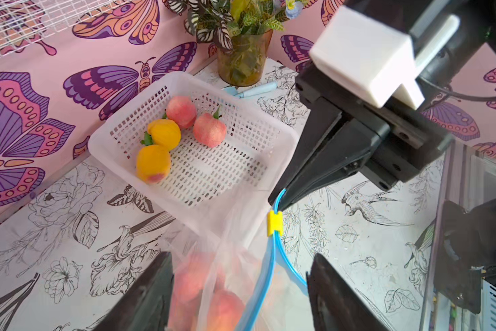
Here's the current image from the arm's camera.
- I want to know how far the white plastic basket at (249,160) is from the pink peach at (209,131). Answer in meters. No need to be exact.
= 0.12
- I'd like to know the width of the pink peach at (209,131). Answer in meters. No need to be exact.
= 0.07
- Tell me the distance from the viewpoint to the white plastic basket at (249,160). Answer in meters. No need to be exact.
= 0.54
